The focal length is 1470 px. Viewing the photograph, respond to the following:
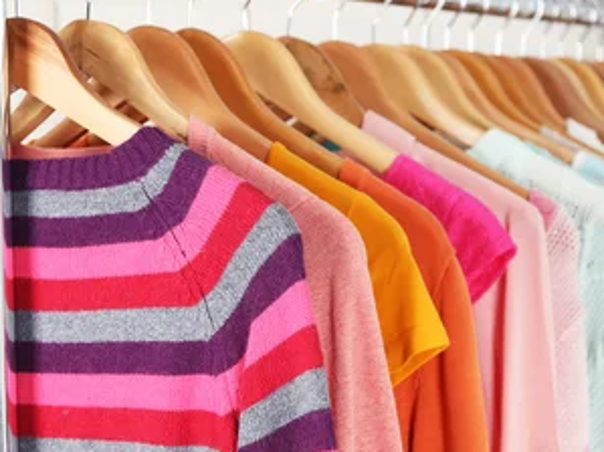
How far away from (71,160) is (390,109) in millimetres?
408

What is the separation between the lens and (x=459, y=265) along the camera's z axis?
1.14 metres

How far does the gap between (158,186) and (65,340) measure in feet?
0.45

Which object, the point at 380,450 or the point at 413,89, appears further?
the point at 413,89

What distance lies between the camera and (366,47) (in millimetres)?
1443

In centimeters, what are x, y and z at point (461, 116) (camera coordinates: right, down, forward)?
(16, -11, 143)

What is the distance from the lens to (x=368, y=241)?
1.07 m

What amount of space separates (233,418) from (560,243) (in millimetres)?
408

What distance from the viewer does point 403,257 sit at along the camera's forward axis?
1.06m

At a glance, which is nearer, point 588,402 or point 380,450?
point 380,450

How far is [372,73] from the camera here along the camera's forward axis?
54.4 inches

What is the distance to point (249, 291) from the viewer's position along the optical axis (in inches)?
37.8

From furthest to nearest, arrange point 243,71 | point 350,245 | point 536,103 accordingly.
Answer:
1. point 536,103
2. point 243,71
3. point 350,245

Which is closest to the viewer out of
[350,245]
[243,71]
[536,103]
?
[350,245]

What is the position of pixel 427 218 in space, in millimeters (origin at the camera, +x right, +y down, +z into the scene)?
(96, -5, 1124)

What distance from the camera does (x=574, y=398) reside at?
1245 millimetres

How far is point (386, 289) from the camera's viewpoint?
3.51 feet

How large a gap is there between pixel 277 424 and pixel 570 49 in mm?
1363

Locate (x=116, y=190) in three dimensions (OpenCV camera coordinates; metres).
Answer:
(-0.13, -0.02, 1.02)

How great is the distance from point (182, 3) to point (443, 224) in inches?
36.7

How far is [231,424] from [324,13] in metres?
1.14

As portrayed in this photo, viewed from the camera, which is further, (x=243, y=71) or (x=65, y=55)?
(x=243, y=71)

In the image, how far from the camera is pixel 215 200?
0.98 m
